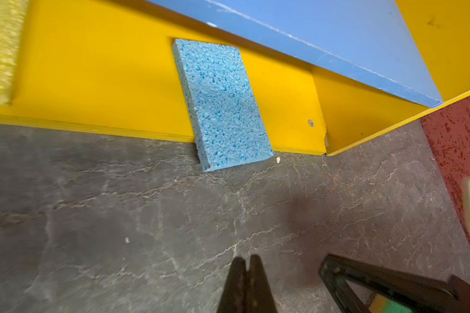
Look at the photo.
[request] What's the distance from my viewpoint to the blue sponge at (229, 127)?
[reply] about 25.0 cm
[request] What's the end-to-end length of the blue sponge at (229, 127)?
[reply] about 12.0 cm
